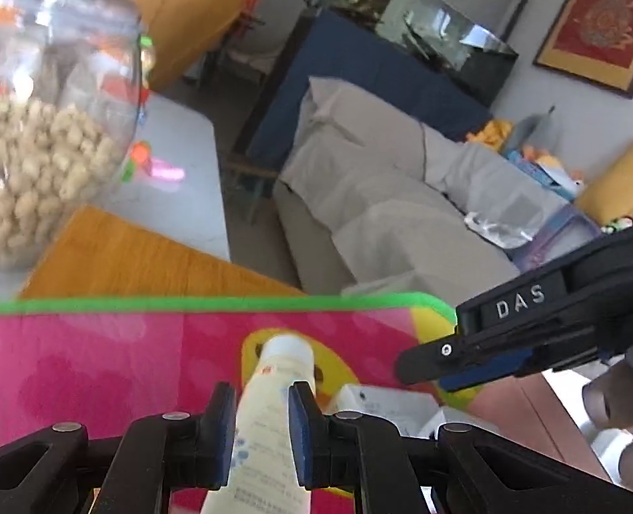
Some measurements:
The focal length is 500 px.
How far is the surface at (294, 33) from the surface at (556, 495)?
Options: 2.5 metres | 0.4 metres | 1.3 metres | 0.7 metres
2.5 metres
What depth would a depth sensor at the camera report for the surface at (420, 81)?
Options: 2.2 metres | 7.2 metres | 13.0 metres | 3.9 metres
2.2 metres
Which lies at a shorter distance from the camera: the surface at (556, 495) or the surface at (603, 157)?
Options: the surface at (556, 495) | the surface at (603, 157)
the surface at (556, 495)
